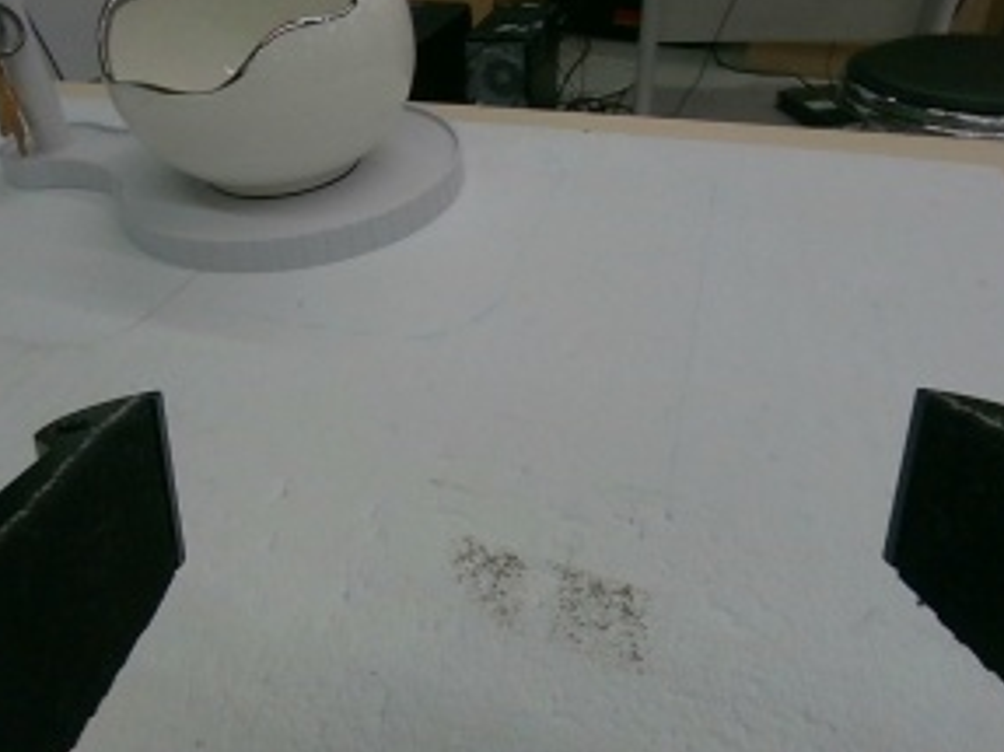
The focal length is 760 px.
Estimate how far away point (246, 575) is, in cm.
19.9
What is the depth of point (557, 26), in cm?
177.3
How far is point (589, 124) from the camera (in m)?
0.462
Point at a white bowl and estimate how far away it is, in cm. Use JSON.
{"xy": [257, 61], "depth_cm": 27.8}
